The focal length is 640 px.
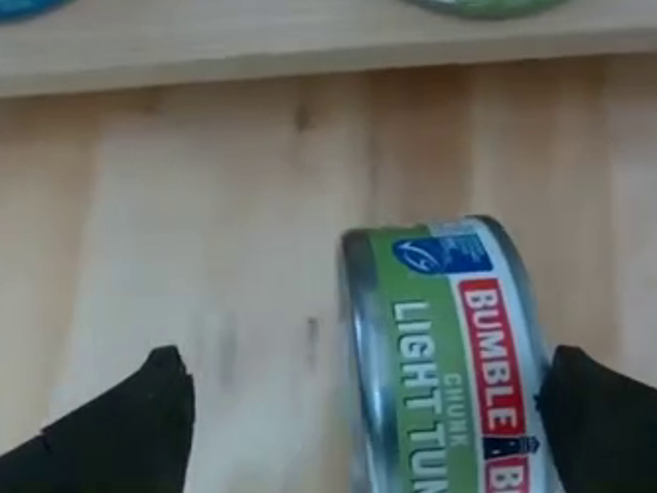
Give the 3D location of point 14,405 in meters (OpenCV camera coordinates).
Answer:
(-0.101, 0.051, 0.199)

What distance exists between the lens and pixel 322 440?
0.191 metres

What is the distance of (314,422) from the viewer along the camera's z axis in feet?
0.632

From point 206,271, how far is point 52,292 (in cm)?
5.3

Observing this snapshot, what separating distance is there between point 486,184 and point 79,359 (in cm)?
14.4

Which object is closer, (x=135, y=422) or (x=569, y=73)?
(x=135, y=422)

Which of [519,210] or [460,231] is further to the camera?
[519,210]

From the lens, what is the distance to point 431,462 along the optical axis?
109mm

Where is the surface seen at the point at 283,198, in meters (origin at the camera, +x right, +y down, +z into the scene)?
(-0.015, -0.016, 0.214)

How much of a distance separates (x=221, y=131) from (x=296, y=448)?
0.110 metres

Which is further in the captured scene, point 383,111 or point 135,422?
point 383,111

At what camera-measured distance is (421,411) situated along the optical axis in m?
0.110

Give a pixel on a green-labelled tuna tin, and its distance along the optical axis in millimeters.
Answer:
(446, 405), 110 millimeters

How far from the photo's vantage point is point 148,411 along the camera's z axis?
0.081 m

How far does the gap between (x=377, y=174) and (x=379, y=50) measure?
52 millimetres

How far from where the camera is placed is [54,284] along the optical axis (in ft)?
0.690

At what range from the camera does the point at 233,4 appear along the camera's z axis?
17.7 centimetres

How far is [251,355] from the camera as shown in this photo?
0.200m
